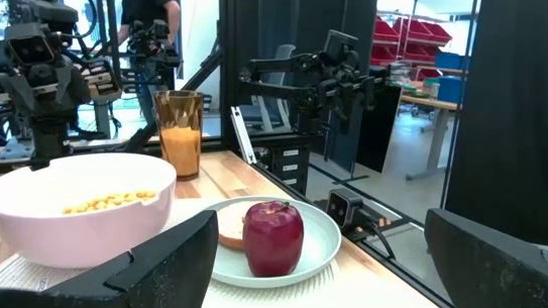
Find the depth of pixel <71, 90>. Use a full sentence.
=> From the viewpoint of this photo, pixel <71, 90> is 50.4 cm away.
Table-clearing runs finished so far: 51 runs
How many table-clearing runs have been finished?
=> 51 runs
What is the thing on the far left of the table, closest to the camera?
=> It's a pale pink bowl with small yellow pieces in it.
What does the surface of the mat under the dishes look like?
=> It's a whitish mat with a fine ribbed or woven texture.
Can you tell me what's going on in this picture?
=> A robot gripper's view of a wooden table set with a bowl of small yellow pieces, an amber tumbler and a plate of food, with black robot arms and a workshop behind.
